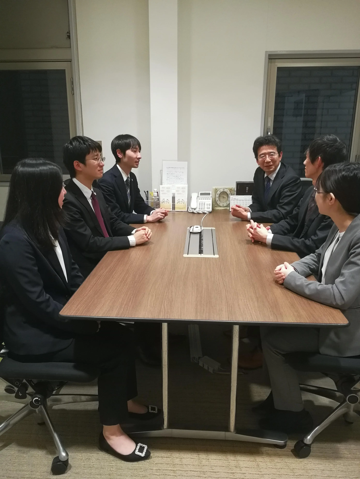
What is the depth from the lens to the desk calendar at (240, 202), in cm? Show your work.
Edge pixels: (229, 202), (252, 202)
Real span parallel to the image plane ≈ 18.8 cm
Apparent span = 252 - 229 = 23 px
Focal length ≈ 370 px
Depth = focal length · real span / apparent span = 370 · 18.8 / 23 = 302.4 cm
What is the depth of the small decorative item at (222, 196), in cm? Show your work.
Edge pixels: (212, 194), (234, 194)
Real span parallel to the image plane ≈ 18.9 cm
Apparent span = 234 - 212 = 22 px
Depth = focal length · real span / apparent span = 370 · 18.9 / 22 = 317.9 cm
